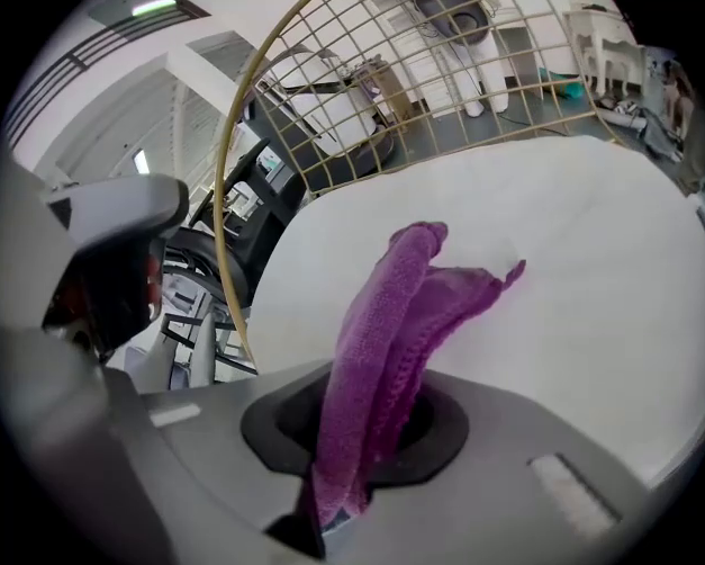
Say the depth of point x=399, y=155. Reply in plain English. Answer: 99.9 centimeters or so.
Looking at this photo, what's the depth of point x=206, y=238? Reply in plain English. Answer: Looks like 37.1 centimeters.
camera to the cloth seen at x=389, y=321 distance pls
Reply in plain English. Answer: I'd estimate 6.6 centimeters.
